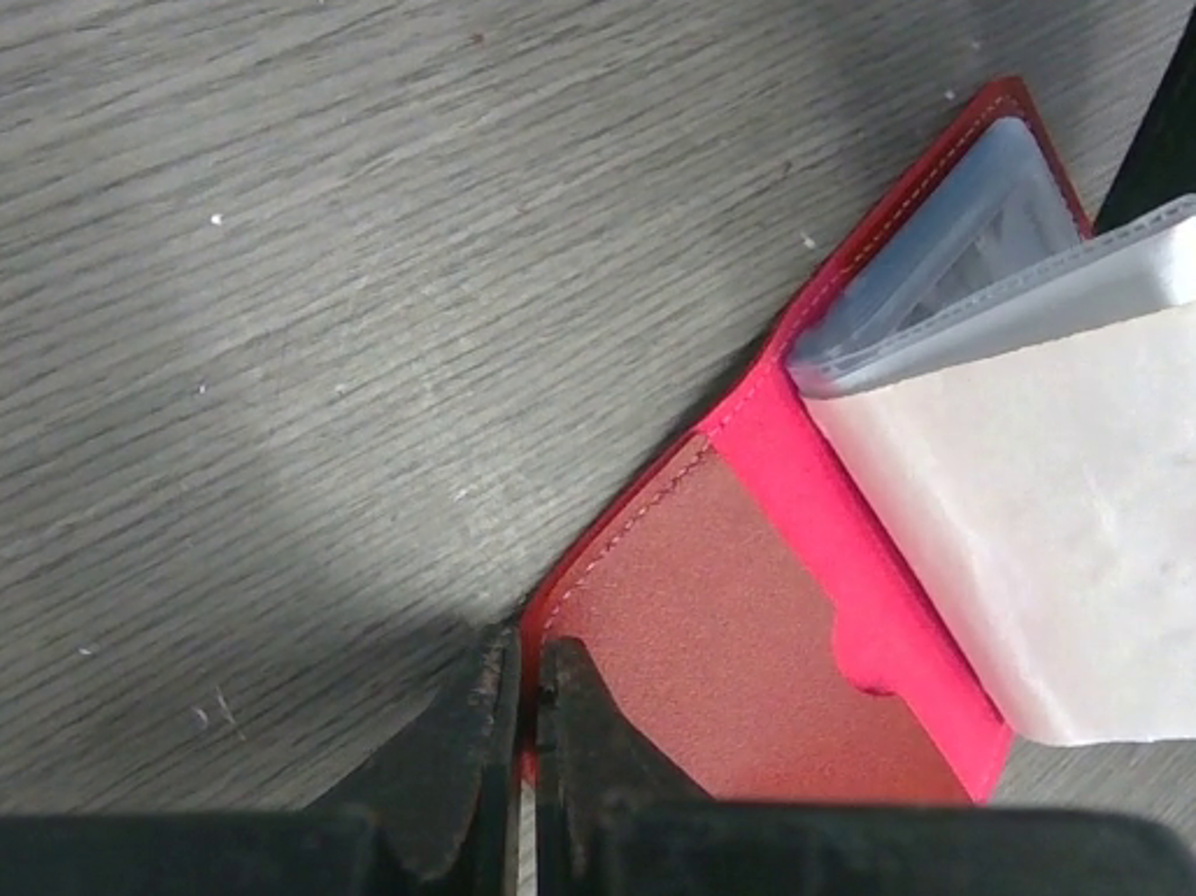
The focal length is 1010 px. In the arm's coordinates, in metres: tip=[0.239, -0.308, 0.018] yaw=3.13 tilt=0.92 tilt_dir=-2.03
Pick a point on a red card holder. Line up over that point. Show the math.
Red card holder: pixel (734, 592)
Spot straight below the gripper: (510, 650)
Offset right in the picture ≈ 0.039 m
Offset up in the picture ≈ 0.007 m
Picture right, in the arm's axes = (cos(yaw), sin(yaw)) = (cos(3.13), sin(3.13)) = (-1.000, 0.012)
Picture up, in the arm's axes = (-sin(yaw), cos(yaw)) = (-0.012, -1.000)
Move = offset right · picture right + offset up · picture up = 0.039 · (-1.000, 0.012) + 0.007 · (-0.012, -1.000) = (-0.039, -0.007) m
New position = tip + move = (0.239, -0.308) + (-0.039, -0.007) = (0.200, -0.315) m
Length of the move = √((-0.039)² + (-0.007)²) = 0.040 m
Lined up to begin with (within 0.02 m)? 0.040 ≥ 0.02, so no
